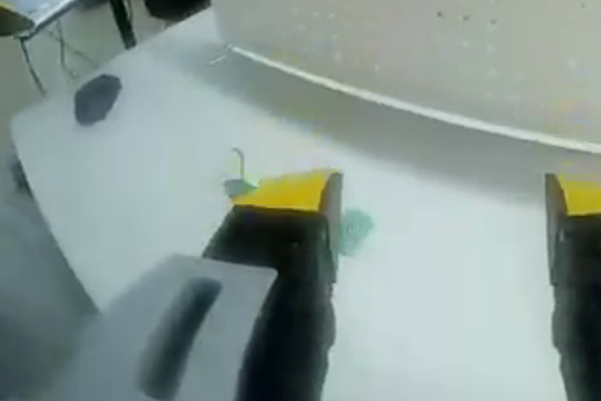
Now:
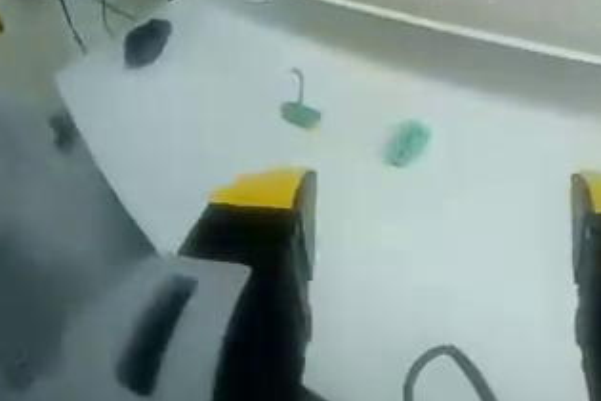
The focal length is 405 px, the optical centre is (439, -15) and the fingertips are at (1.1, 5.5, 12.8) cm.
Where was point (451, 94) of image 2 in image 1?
[399, 177]
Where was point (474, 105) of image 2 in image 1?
[423, 191]
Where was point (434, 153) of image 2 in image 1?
[380, 242]
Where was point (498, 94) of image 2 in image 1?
[449, 178]
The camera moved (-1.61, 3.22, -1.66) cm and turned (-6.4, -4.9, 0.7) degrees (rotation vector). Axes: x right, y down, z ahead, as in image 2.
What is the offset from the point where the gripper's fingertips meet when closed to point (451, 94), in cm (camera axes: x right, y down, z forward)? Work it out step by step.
Same point in image 1: (399, 177)
Lens distortion: too large to triangulate
Estimated depth ~ 37.7 cm
Right of the camera ~ 1.1 cm
Down from the camera ~ 10.4 cm
Offset = (right, down, depth) - fingertips = (1.1, 10.4, 37.7) - (1.1, 5.5, 12.8) = (0.0, 4.9, 24.9) cm
Between the fingers? no
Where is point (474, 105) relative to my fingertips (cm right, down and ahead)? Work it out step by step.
Same point in image 1: (423, 191)
Lens distortion: too large to triangulate
Estimated depth ~ 36.0 cm
Right of the camera ~ 3.2 cm
Down from the camera ~ 11.1 cm
Offset = (right, down, depth) - fingertips = (3.2, 11.1, 36.0) - (1.1, 5.5, 12.8) = (2.1, 5.6, 23.2) cm
Between the fingers? no
